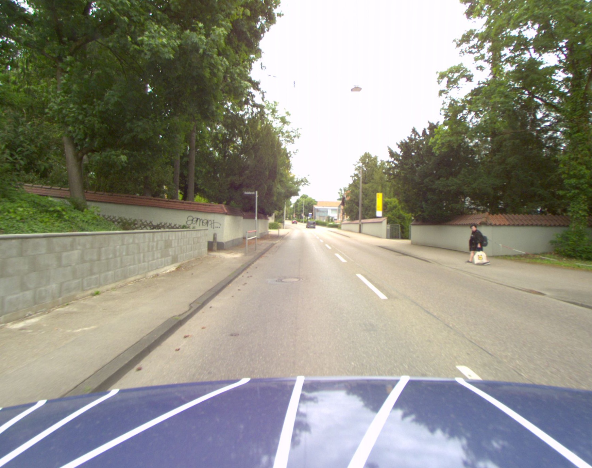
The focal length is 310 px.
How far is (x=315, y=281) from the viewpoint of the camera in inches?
345

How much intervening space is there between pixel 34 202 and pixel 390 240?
2512 cm

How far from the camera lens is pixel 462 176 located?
49.0ft

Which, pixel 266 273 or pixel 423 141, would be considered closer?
pixel 266 273

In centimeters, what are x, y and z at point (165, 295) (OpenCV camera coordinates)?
(-284, 132, 689)

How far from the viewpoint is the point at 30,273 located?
184 inches

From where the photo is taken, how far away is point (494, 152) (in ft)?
61.3

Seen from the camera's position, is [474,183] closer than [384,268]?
No

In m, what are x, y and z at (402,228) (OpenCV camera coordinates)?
(11.99, -0.62, 34.30)

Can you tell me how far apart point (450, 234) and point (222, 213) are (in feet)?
41.1

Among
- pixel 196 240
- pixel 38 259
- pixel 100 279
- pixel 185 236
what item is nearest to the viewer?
pixel 38 259

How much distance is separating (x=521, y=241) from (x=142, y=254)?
51.5 ft

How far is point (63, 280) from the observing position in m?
5.30

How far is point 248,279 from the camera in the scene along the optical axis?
30.7ft

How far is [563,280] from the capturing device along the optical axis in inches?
352

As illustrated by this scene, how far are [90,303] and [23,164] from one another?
20.7 ft

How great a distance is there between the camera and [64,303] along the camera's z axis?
5352 millimetres

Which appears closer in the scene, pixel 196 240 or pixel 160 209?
pixel 196 240

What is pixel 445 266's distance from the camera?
472 inches

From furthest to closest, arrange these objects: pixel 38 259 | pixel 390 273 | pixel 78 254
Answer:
pixel 390 273 → pixel 78 254 → pixel 38 259

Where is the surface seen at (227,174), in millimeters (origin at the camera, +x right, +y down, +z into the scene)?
(-3738, -3322, 17184)

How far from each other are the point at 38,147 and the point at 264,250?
33.8 feet

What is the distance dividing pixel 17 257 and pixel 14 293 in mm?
493
